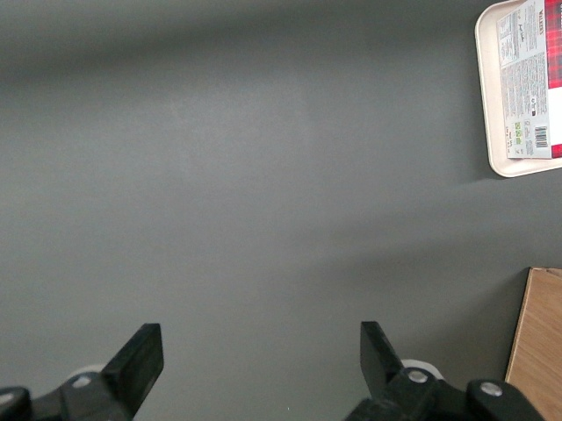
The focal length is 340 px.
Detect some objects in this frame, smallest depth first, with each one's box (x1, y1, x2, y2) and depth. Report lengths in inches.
red and white box: [497, 0, 562, 159], 16.9 in
white plastic tray: [475, 0, 562, 177], 19.6 in

